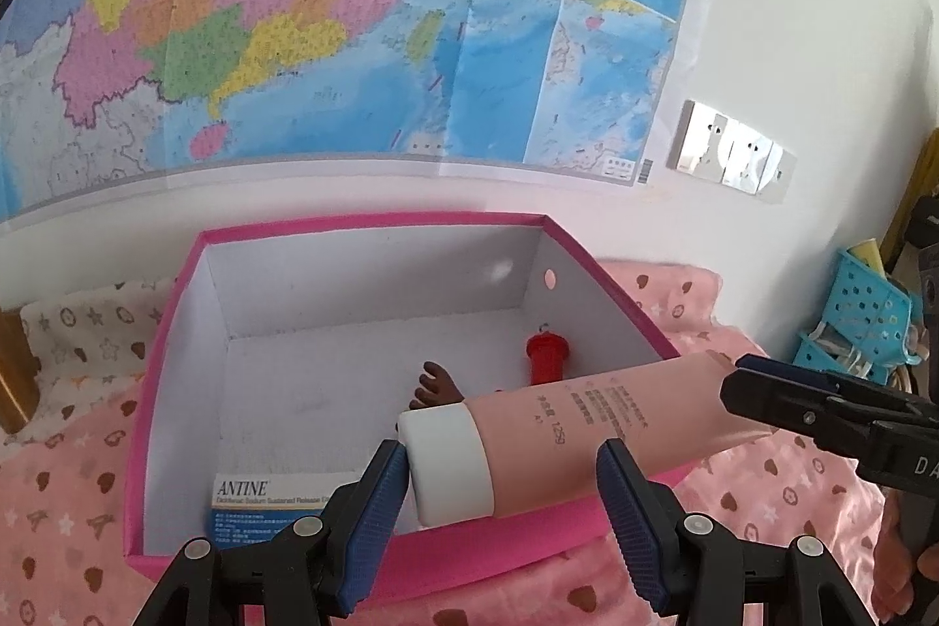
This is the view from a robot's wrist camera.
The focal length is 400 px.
Does the white cap at (442, 439) have a width below 5 centimetres?
A) Yes
B) No

A)

Would getting the white cap at (442, 439) to the pink storage box at (297, 333) involve moving it closer to the camera or farther from the camera?
A) farther
B) closer

A)

If you use the white cap at (442, 439) as a reference, is the pink storage box at (297, 333) on the left or the right in the photo?
A) left
B) right

A)

